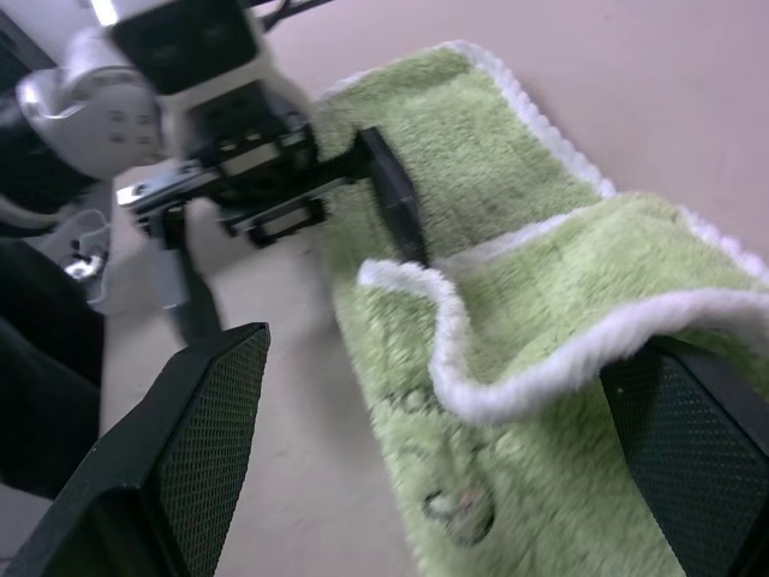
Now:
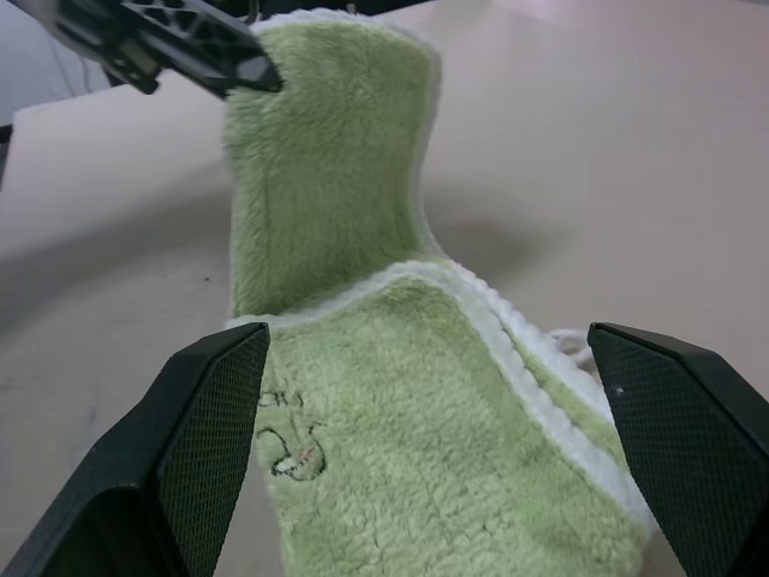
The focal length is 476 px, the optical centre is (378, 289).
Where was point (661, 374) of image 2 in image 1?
on the gripper
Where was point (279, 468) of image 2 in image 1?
[420, 513]
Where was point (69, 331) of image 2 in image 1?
hidden
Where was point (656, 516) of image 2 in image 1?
on the gripper
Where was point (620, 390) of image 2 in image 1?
on the gripper
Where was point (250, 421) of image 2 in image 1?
on the gripper
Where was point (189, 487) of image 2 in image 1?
on the gripper
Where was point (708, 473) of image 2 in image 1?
on the gripper
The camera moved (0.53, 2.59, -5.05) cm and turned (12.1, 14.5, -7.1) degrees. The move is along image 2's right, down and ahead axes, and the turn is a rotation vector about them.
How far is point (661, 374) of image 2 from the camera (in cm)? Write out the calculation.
Same point in image 1: it moves with the camera, so can't triangulate
Estimated depth ≈ 7.7 cm
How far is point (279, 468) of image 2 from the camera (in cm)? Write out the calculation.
Same point in image 1: (420, 513)
Lens distortion: small
Without the rotation = (420, 513) rotated by (-12.1, -14.5, 7.1) degrees = (256, 654)
Disparity in y = 654 - 468 = 186 px
Pixels from centre = 654 - 289 = 365 px
Depth = (focal length × move down - pixels from centre × move ahead) / disparity = (476 × 2.59 - 365 × (-5.05)) / 186 = (1232.84 - (-1843.25)) / 186 = 3076.09 / 186 = 16.5 cm
